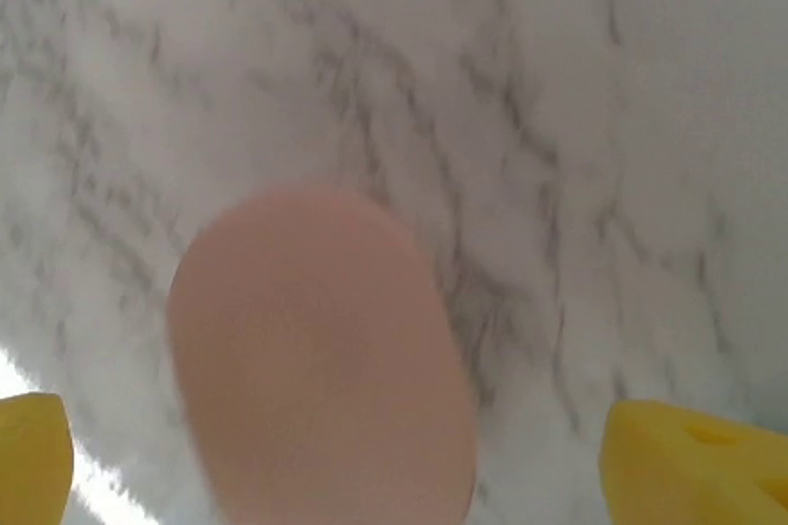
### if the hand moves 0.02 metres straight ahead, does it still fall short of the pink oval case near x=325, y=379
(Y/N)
N

